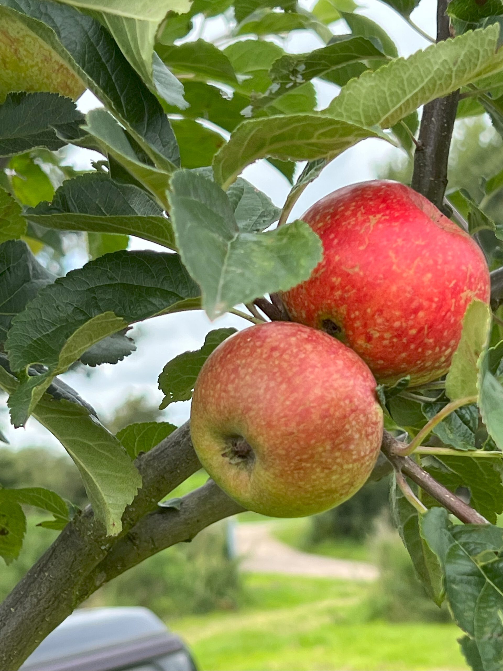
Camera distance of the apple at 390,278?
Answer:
Close to 38.6 cm.
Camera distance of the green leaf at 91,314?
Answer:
Close to 39.8 cm.
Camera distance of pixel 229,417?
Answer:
Close to 37.9 cm.
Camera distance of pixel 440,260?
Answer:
Close to 39.1 cm.
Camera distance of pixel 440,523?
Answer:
Close to 37.9 cm.
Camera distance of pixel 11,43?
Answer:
Close to 41.5 cm.
